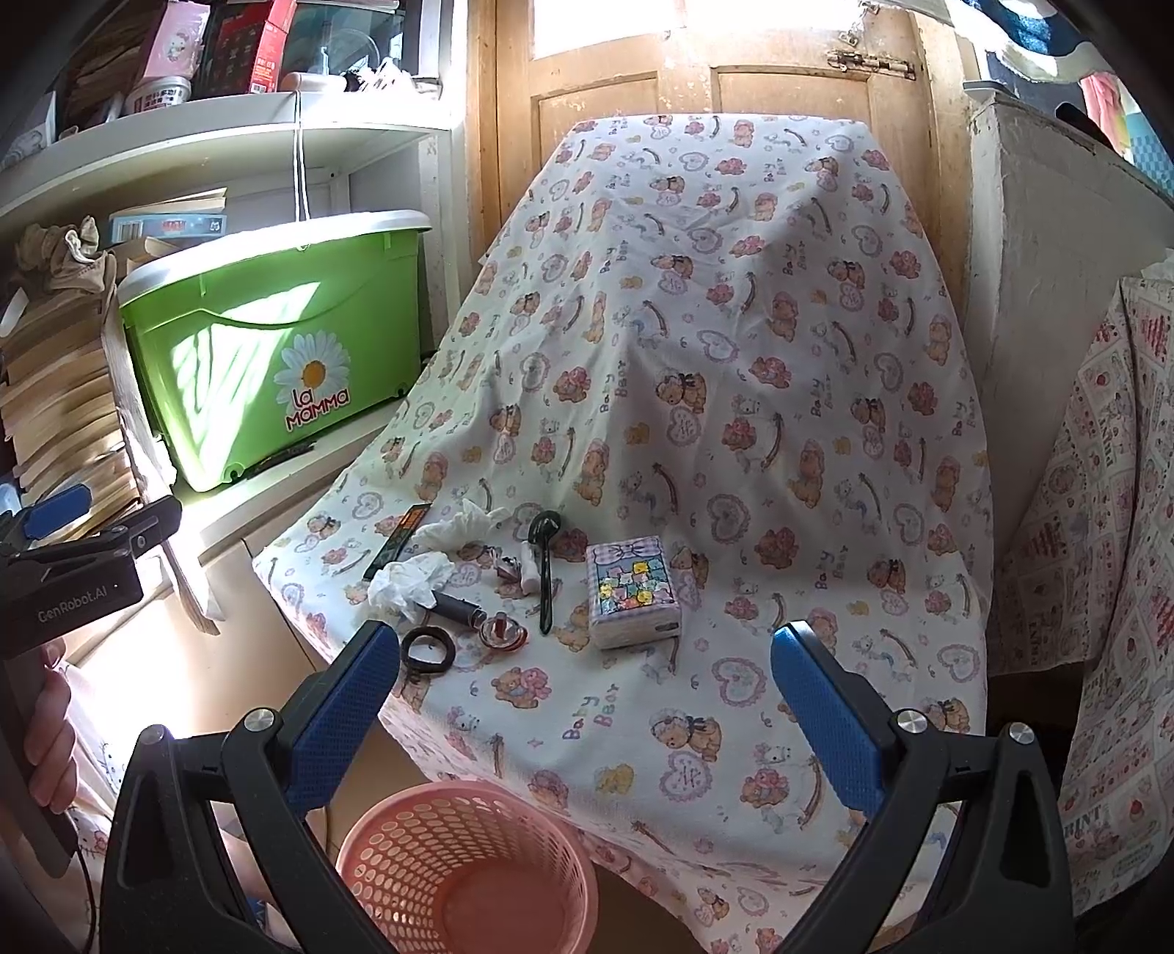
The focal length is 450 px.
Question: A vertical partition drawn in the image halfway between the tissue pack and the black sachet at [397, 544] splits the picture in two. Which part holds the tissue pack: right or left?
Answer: right

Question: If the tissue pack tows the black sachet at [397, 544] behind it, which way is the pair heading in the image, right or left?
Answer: right

